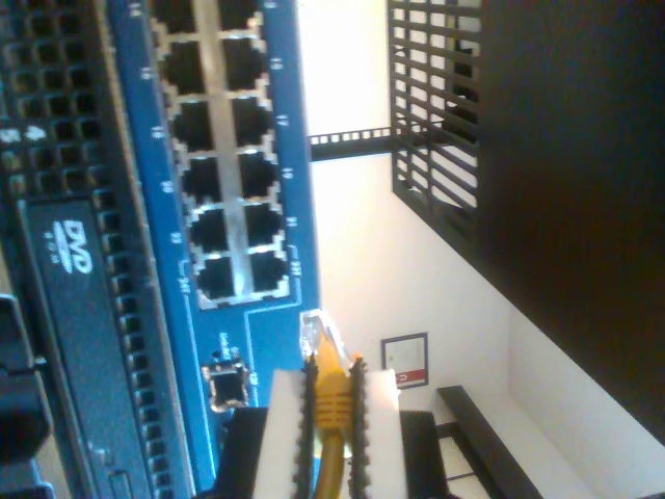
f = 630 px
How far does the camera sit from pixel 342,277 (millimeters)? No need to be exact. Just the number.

4684

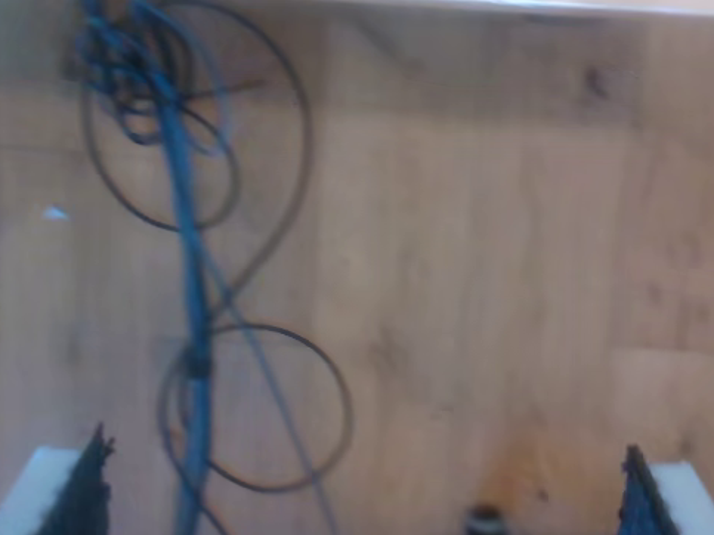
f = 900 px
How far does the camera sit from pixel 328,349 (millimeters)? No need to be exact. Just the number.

469

